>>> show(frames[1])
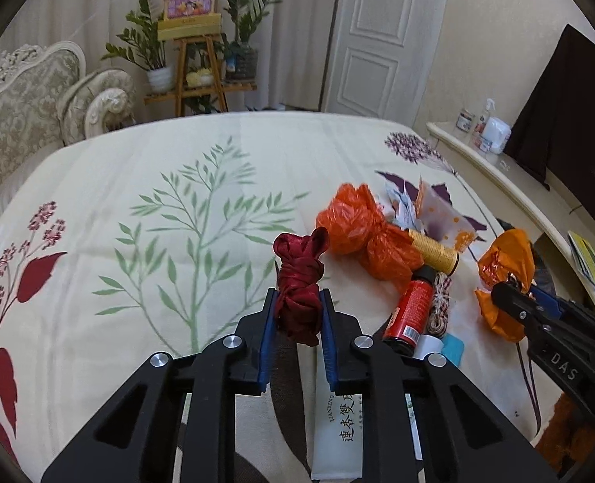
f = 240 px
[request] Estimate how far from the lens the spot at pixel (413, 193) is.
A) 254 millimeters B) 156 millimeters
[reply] A) 254 millimeters
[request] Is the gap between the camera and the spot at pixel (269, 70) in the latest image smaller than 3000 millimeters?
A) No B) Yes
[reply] B) Yes
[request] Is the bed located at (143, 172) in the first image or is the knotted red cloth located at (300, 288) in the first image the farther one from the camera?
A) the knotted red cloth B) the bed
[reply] B) the bed
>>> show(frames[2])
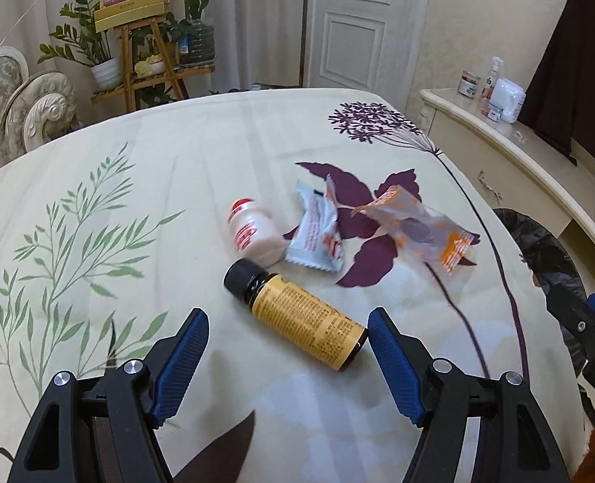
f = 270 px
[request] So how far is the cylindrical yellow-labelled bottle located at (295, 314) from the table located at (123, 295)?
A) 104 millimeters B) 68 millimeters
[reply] A) 104 millimeters
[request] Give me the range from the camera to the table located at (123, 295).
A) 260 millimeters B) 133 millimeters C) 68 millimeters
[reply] B) 133 millimeters
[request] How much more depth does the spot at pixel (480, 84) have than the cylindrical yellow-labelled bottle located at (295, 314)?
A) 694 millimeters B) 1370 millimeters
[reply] A) 694 millimeters
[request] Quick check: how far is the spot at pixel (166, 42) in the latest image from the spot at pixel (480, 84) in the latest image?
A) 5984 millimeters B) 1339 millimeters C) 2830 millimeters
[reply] B) 1339 millimeters
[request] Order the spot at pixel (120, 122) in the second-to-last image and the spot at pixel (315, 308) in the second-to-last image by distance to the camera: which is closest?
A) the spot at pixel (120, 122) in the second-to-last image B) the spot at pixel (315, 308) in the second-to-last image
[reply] B) the spot at pixel (315, 308) in the second-to-last image
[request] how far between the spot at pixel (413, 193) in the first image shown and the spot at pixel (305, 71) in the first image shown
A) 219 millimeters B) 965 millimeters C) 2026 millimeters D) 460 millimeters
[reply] C) 2026 millimeters
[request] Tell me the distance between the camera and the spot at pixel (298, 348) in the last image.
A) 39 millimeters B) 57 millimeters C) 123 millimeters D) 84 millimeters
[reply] C) 123 millimeters
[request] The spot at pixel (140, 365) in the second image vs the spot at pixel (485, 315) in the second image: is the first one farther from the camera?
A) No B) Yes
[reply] A) No
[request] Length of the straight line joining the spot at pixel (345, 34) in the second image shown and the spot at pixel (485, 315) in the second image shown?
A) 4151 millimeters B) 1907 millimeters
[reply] B) 1907 millimeters
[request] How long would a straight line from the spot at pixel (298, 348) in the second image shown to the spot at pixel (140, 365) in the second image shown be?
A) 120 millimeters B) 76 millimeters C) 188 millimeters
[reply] B) 76 millimeters
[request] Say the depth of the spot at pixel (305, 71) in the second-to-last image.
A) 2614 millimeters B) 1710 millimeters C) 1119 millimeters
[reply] B) 1710 millimeters
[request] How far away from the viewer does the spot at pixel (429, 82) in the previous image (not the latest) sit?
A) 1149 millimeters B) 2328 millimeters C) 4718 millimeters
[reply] A) 1149 millimeters
